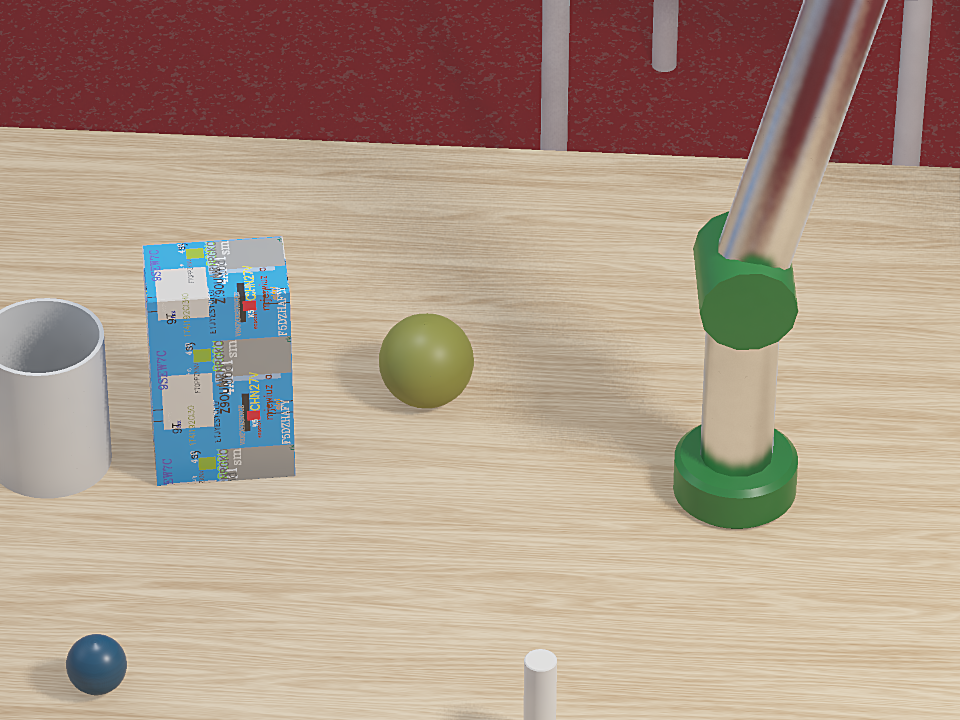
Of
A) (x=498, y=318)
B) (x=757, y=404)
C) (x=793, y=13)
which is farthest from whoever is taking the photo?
(x=793, y=13)

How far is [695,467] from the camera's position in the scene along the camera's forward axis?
3041mm

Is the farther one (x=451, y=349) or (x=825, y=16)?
(x=451, y=349)

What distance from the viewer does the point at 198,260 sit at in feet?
9.88

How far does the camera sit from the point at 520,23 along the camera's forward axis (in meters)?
5.14

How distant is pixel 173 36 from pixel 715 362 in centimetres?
223.2

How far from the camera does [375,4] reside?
5.17 m

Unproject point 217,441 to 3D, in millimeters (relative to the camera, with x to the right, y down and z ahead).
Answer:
(-180, 56, 3058)

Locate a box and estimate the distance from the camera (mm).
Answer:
[219,360], 3014 mm

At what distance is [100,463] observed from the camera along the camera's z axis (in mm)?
3075

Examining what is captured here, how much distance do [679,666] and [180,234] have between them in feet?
1.92

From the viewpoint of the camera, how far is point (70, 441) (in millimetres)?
3041

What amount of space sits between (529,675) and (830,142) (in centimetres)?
39.2

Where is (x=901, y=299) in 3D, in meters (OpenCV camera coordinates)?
(0.306, -0.044, 3.241)

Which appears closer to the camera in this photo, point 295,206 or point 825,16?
point 825,16

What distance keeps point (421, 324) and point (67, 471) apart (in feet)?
0.88

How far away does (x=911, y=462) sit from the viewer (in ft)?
10.17

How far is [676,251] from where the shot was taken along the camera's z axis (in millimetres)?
3285
